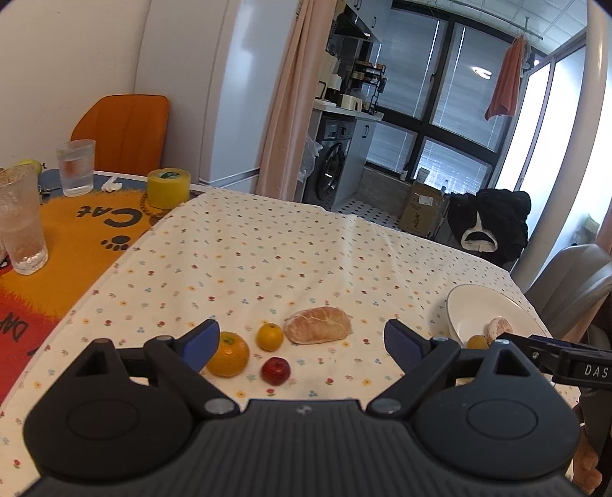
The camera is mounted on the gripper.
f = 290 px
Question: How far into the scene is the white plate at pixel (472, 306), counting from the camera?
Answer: ~35.8 cm

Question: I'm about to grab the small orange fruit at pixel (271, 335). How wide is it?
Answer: ~2.4 cm

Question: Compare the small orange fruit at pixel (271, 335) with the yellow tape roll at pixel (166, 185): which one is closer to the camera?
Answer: the small orange fruit

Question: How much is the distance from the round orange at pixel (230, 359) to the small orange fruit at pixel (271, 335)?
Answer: ~5.0 cm

